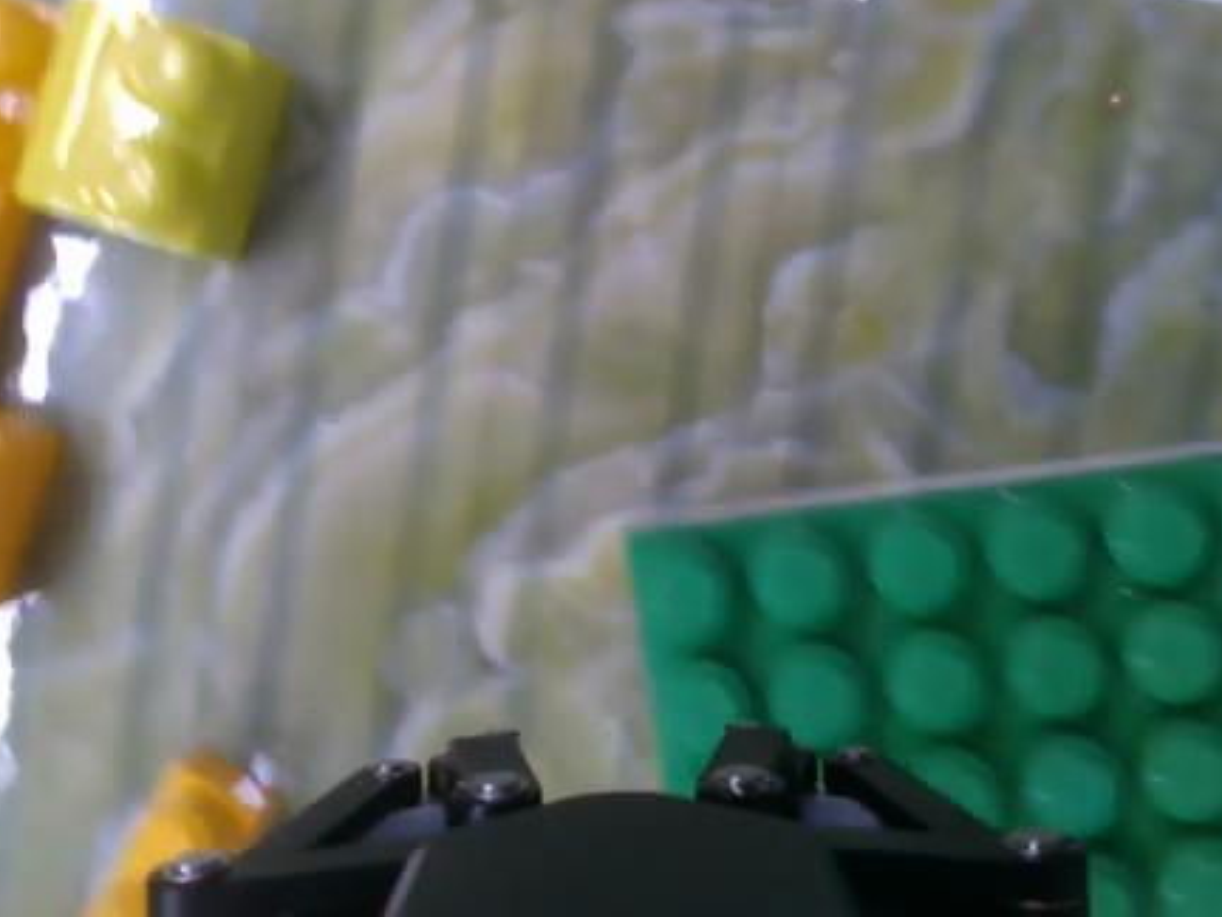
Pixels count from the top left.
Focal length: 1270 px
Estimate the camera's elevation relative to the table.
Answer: 403 mm
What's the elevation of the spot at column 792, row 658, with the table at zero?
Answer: 62 mm
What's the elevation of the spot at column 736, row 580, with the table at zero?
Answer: 57 mm
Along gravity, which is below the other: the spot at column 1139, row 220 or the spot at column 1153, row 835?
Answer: the spot at column 1139, row 220
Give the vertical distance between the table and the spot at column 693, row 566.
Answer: 64 mm
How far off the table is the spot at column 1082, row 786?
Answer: 65 mm
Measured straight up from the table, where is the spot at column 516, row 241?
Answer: 0 mm
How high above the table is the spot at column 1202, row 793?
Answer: 66 mm
